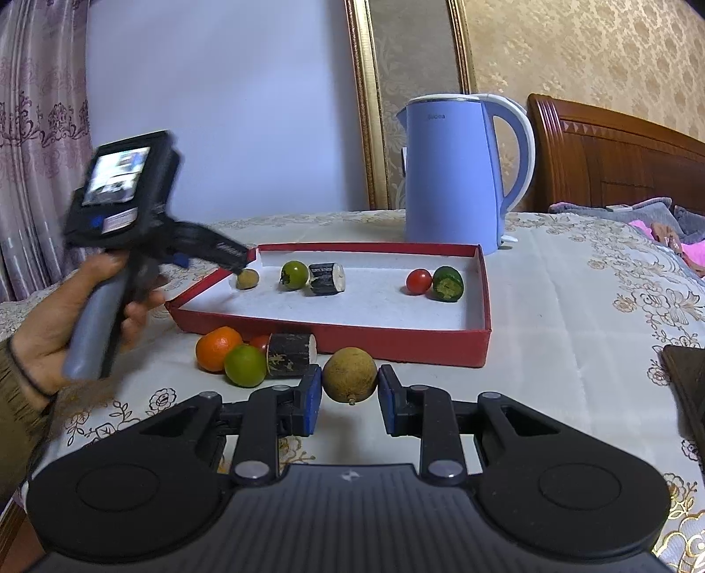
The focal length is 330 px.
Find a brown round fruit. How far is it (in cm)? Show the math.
Pixel: (349, 375)
Opposite edges: (345, 403), (353, 347)
Size in pixels = √((353 − 345)² + (403 − 347)²) = 57 px
True size ≈ 2.4 cm
Distance = focal length × true size ÷ size in pixels = 330 × 2.4 ÷ 57 = 13.9 cm
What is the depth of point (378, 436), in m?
0.19
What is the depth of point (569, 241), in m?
0.46
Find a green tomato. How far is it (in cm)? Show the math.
Pixel: (294, 274)
Opposite edges: (294, 260), (294, 289)
Size in pixels = 289 − 260 = 29 px
True size ≈ 3.5 cm
Distance = focal length × true size ÷ size in pixels = 330 × 3.5 ÷ 29 = 39.8 cm
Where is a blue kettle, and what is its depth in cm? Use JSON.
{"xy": [454, 172], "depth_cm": 40.7}
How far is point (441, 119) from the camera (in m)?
0.38
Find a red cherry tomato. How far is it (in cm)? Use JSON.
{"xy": [417, 281], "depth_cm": 34.0}
